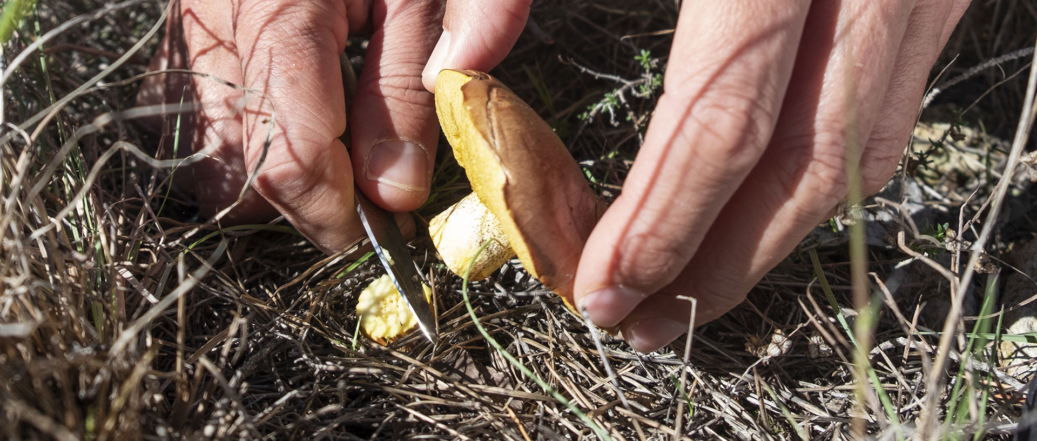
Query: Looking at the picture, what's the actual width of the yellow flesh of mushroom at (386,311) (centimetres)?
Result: 1.4
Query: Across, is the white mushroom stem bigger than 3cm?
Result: No
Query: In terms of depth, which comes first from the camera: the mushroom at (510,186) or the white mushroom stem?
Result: mushroom
